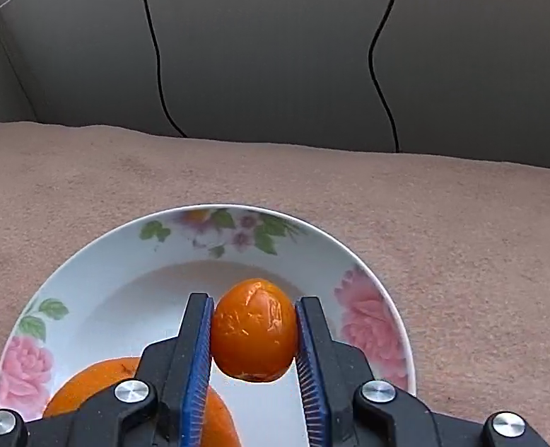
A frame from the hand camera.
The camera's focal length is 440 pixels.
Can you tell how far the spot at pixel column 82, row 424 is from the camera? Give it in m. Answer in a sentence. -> That's 0.067 metres.
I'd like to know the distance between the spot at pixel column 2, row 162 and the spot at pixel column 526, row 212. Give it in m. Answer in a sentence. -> It's about 0.403 metres.
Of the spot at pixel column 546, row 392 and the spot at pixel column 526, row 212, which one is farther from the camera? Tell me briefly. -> The spot at pixel column 526, row 212, I'd say.
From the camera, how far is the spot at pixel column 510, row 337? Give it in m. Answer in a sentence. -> The spot at pixel column 510, row 337 sits about 0.183 metres away.
